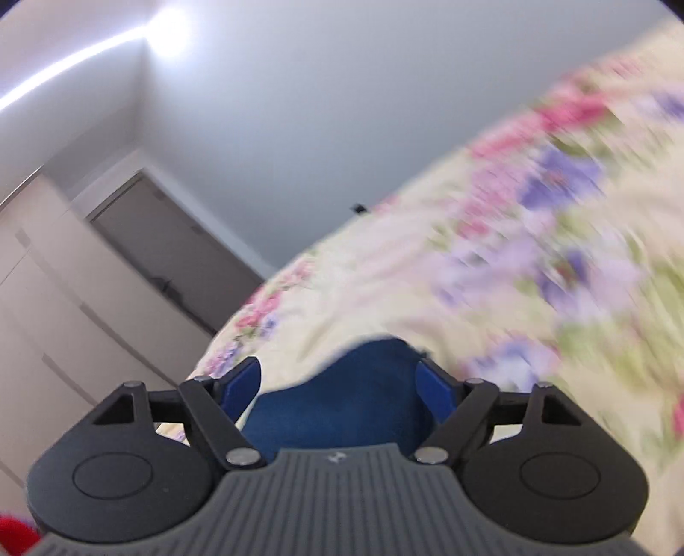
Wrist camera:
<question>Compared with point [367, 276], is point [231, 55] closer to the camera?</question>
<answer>no</answer>
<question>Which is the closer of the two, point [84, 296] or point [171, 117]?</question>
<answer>point [84, 296]</answer>
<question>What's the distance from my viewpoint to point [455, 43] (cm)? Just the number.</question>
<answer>108.0</answer>
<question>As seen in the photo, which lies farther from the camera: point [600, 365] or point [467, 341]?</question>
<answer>point [467, 341]</answer>
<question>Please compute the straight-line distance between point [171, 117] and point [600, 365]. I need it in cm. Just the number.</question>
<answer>281.8</answer>
